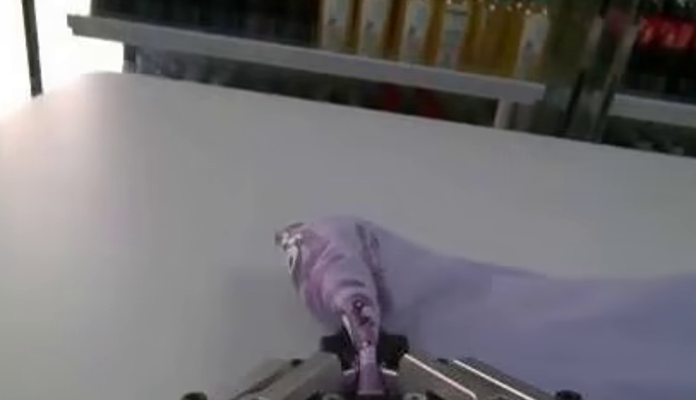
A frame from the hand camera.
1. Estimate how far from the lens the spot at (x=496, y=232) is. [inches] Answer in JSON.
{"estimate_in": 14.7}
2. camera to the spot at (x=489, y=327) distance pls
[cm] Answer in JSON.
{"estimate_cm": 28.4}
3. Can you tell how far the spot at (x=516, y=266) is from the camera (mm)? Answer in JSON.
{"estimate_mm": 341}
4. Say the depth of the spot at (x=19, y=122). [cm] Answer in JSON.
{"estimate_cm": 41.3}
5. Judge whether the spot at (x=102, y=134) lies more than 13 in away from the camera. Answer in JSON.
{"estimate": true}
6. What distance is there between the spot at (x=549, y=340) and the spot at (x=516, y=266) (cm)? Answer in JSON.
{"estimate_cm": 6.9}
